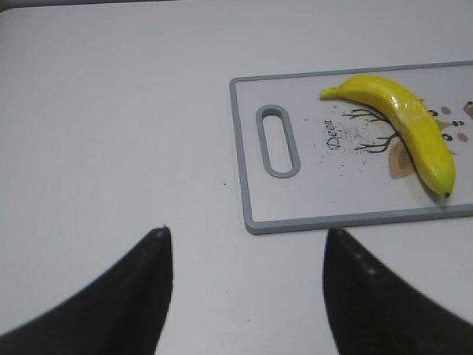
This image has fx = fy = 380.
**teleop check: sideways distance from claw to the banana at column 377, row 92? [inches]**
My estimate is 6.1 in to the right.

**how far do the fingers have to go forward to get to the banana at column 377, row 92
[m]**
Roughly 0.350 m.

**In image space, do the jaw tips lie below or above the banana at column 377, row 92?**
The jaw tips appear below the banana at column 377, row 92 in the image.

